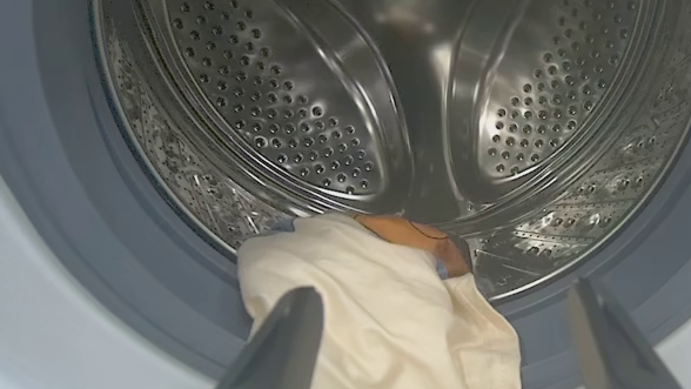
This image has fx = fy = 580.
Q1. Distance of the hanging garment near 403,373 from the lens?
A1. Close to 0.272 metres.

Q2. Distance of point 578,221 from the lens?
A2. Close to 0.541 metres.

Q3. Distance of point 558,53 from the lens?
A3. Close to 0.572 metres.

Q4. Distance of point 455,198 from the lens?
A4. Close to 0.642 metres.

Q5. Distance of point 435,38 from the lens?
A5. Close to 0.555 metres.

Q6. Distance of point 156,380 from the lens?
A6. Close to 0.289 metres.

